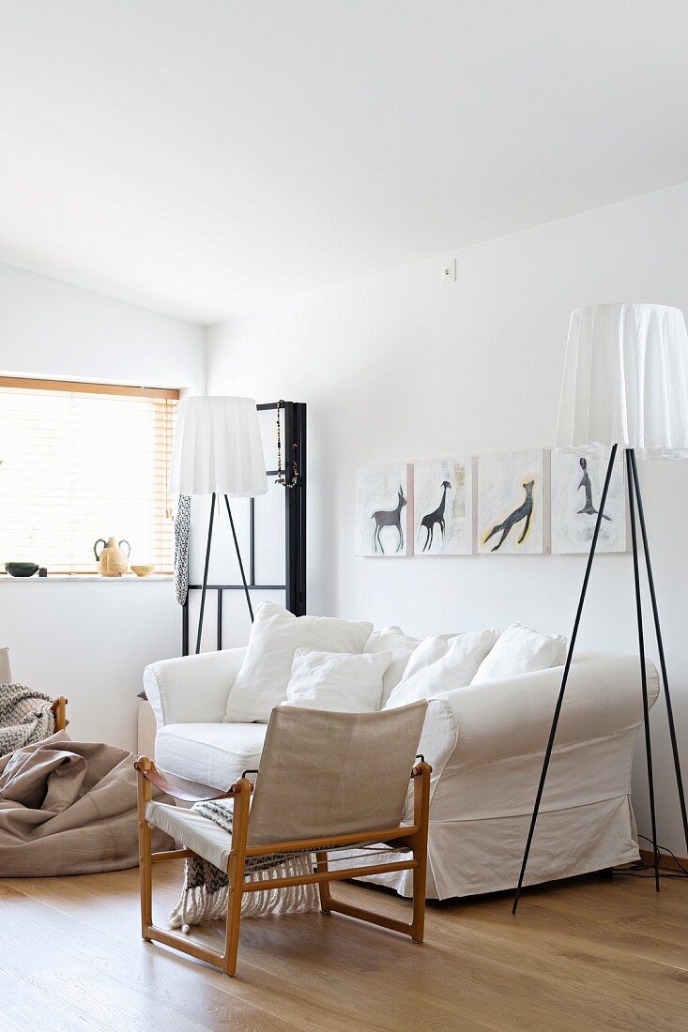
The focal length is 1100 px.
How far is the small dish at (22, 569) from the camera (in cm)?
628.5
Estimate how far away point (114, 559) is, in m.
6.703
